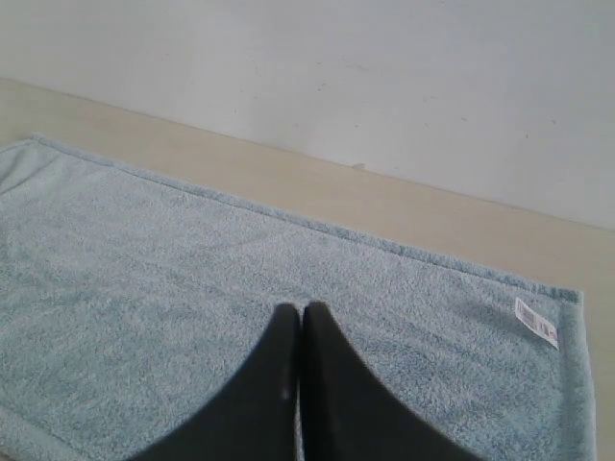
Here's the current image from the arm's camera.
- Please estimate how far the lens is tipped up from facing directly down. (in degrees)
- Approx. 59°.
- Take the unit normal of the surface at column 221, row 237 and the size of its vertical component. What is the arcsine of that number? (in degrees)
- Approx. 90°.
